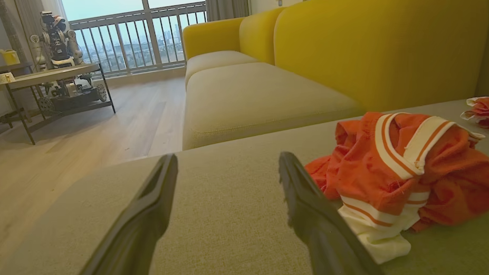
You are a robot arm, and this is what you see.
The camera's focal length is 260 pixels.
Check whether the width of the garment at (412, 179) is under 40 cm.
Yes.

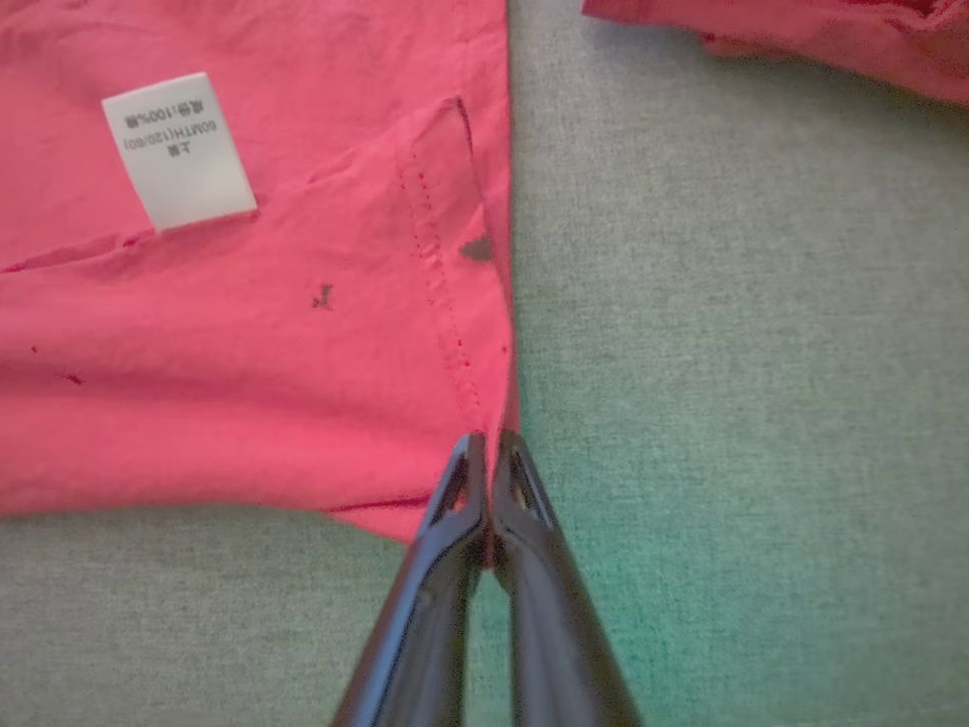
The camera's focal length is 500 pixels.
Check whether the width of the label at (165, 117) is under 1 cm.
No.

